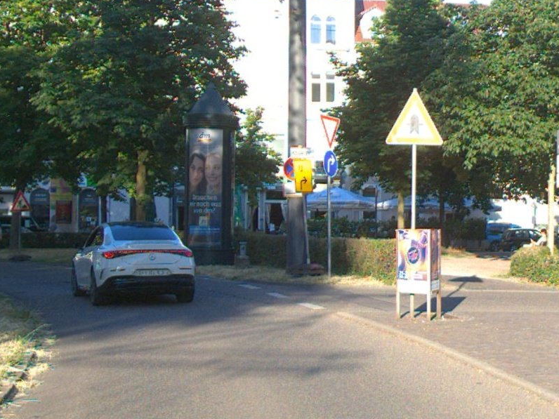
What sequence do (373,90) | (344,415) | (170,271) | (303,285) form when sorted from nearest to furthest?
1. (344,415)
2. (170,271)
3. (303,285)
4. (373,90)

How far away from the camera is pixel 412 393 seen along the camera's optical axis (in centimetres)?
1019

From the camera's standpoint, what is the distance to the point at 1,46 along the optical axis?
46812 millimetres

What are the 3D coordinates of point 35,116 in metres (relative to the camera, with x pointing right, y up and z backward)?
(-9.69, 3.54, -46.95)

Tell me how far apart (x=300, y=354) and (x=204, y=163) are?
2167cm

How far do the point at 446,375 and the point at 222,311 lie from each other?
9.34 meters

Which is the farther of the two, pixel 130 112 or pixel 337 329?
pixel 130 112

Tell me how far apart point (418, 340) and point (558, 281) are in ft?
41.3

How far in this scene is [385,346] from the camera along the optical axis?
1401cm

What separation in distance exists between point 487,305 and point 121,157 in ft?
92.6

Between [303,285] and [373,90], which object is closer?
[303,285]

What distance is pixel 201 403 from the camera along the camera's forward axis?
10.0m

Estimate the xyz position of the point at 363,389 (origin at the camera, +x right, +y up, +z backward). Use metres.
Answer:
(0.78, -1.61, -10.55)

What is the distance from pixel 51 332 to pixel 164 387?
258 inches

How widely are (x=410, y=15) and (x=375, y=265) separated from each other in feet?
57.4

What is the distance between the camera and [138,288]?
19983mm

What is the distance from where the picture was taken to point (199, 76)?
36.9 metres

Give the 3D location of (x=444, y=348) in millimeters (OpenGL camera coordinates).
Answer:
(1948, -1562, -13241)

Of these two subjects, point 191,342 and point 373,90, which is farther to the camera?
point 373,90

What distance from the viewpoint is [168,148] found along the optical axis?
38.1 m

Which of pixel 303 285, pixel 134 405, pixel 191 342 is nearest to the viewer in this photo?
pixel 134 405

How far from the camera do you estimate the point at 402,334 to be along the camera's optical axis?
14904 mm

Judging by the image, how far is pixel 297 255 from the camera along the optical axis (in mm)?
27626
